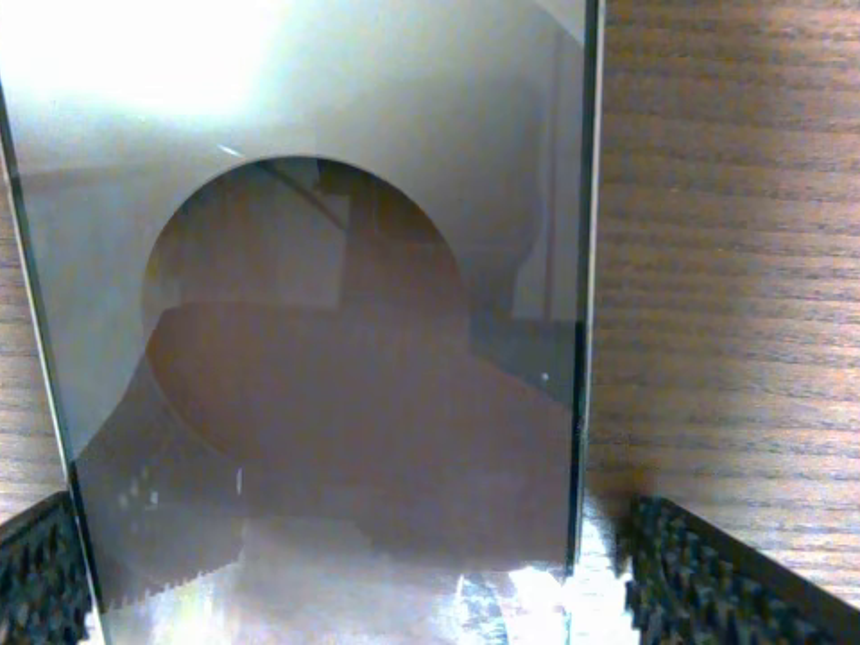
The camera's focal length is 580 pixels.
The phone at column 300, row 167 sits 58 millimetres from the gripper's fingertips.
